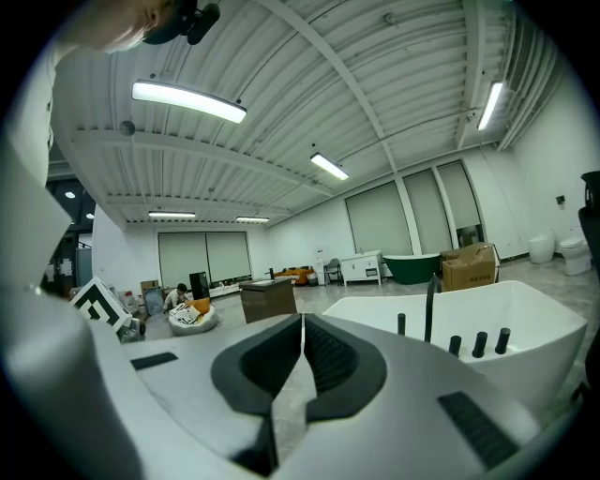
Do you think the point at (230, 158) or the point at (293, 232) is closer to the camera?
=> That's the point at (230, 158).
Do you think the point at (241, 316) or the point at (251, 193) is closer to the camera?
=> That's the point at (241, 316).
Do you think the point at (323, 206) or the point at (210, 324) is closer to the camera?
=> That's the point at (210, 324).
